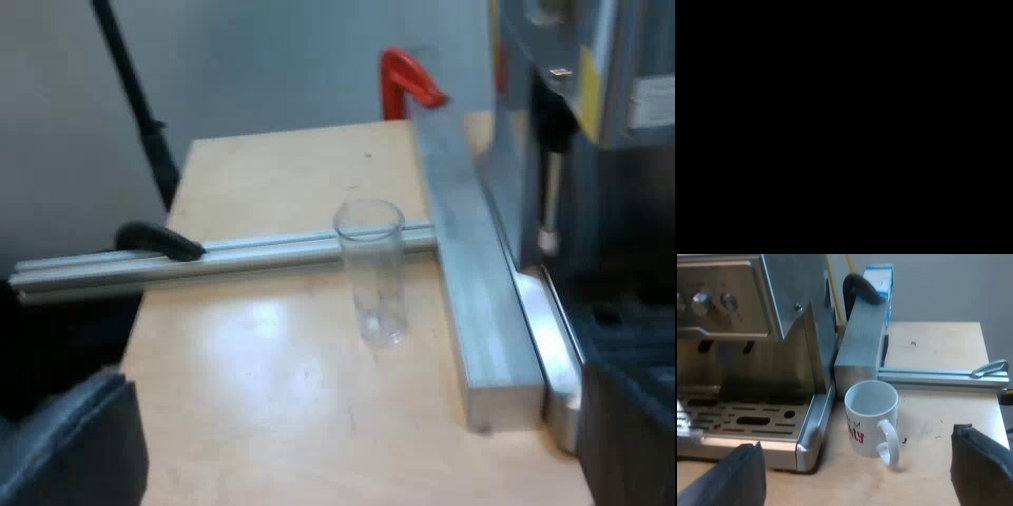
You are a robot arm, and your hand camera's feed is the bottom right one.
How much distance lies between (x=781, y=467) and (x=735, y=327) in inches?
9.06

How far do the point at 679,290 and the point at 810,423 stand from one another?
259mm

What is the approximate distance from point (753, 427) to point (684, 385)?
19.5 cm

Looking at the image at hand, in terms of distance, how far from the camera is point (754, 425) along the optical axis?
0.51 metres

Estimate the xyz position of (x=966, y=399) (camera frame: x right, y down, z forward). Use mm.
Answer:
(219, 25, 602)

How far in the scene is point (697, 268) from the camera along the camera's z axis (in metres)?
0.33

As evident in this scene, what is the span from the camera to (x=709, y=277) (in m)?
0.34

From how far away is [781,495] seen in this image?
0.47m

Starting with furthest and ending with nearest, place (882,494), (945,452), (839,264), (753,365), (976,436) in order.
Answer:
(839,264) > (753,365) > (945,452) > (882,494) > (976,436)

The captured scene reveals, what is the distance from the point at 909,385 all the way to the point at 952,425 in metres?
0.12

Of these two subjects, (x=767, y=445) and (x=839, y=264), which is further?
(x=839, y=264)

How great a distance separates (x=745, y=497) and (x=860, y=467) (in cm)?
42.5

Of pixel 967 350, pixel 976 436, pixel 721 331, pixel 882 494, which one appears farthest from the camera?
pixel 967 350

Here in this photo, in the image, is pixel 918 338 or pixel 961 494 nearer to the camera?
pixel 961 494

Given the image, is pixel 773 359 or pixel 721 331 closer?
pixel 721 331

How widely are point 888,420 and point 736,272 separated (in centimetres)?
27.7

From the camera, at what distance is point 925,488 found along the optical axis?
46.7 centimetres

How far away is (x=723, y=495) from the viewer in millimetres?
77

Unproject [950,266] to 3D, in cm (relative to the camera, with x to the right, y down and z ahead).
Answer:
(40.5, -47.8, 130.1)

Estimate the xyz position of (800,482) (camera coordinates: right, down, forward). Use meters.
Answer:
(-0.075, 0.148, 0.490)

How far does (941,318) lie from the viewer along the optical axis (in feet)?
4.76

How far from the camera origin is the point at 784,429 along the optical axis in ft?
1.64

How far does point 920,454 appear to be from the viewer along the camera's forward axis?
0.51m
